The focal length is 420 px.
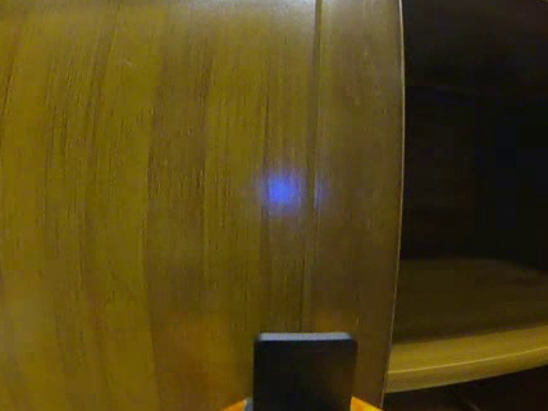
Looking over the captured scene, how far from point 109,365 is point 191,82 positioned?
119 mm

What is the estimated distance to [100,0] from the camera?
12.6 cm

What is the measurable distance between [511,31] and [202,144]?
0.237 m

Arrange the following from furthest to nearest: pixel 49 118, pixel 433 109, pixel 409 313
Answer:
pixel 433 109, pixel 409 313, pixel 49 118

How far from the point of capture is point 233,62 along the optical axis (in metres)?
0.134

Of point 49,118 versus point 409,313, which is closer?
point 49,118

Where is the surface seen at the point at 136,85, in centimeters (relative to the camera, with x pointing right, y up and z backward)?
(-4.8, 4.7, -13.0)

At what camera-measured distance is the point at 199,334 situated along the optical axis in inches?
5.41

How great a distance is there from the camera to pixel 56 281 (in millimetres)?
130

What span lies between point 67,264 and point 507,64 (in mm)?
375

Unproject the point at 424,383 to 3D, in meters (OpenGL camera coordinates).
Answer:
(0.066, -0.090, -0.158)

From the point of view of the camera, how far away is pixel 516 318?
0.219 metres

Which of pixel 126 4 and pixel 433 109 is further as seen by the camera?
pixel 433 109

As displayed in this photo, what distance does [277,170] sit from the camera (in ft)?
0.450

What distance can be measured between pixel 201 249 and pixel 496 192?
18.69 inches

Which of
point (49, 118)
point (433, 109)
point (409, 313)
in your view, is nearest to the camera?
point (49, 118)

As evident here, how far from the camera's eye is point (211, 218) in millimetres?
136

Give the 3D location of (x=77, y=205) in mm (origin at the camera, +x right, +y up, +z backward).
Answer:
(-68, 1, -131)

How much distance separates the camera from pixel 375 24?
0.448ft

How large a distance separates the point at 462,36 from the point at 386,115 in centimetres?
19.0

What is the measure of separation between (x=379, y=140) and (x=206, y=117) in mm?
60

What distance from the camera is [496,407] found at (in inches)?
17.00
